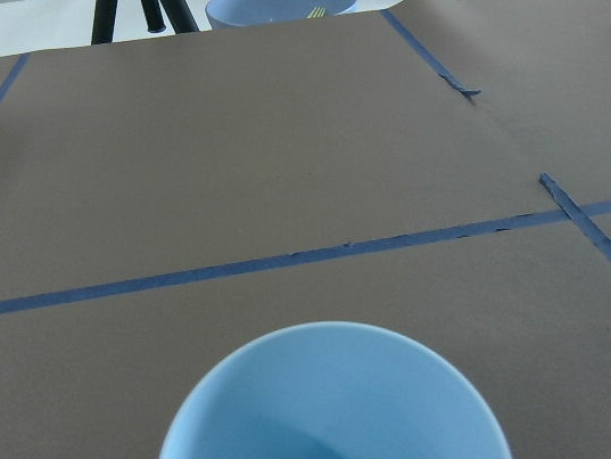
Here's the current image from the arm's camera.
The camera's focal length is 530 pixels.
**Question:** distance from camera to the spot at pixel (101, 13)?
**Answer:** 62.0 cm.

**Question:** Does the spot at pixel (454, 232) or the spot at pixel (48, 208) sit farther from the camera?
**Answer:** The spot at pixel (48, 208).

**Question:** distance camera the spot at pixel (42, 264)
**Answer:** 30.6 cm.

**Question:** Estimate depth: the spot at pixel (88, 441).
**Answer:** 21.8 cm.

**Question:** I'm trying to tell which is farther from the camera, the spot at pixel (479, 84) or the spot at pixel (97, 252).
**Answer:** The spot at pixel (479, 84).

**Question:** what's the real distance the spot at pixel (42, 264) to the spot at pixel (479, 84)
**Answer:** 36.2 cm.

